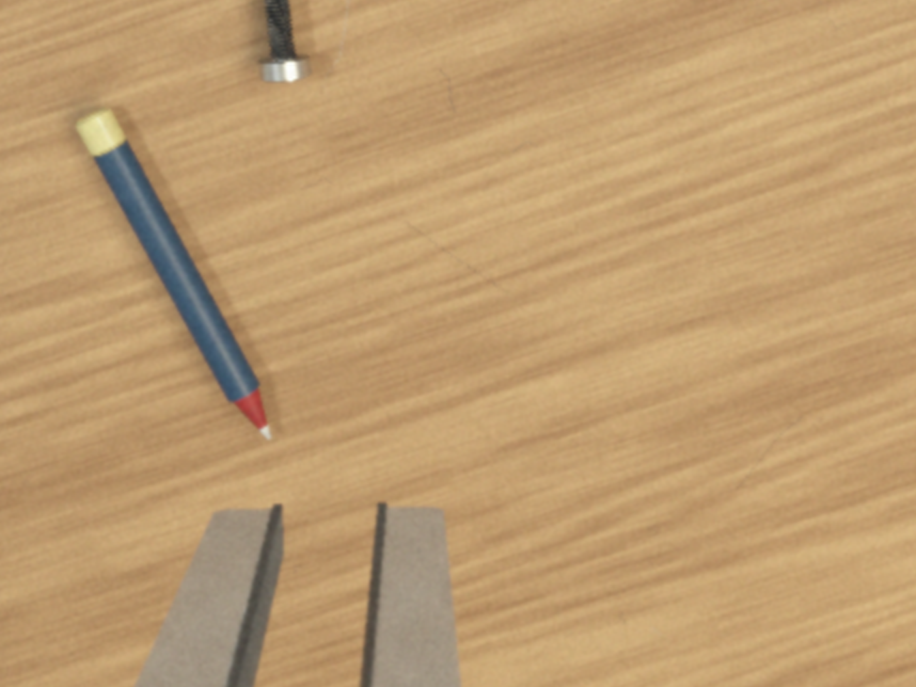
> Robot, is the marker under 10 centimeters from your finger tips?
nope
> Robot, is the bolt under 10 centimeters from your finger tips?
nope
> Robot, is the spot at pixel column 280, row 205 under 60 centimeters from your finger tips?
yep
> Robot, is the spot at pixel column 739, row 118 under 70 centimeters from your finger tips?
yep
